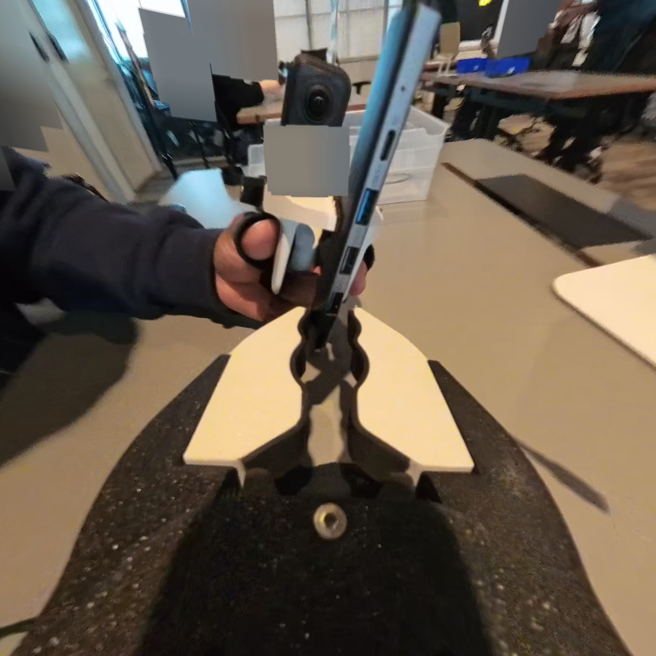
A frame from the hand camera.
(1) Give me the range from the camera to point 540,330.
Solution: Approximately 24.3 cm.
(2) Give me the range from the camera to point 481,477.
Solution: Approximately 6.2 cm.
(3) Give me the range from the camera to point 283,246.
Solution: Approximately 14.1 cm.
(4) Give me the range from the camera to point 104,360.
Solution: Approximately 25.3 cm.
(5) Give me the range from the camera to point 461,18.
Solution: Approximately 445.8 cm.
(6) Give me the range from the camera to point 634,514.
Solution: Approximately 14.9 cm.
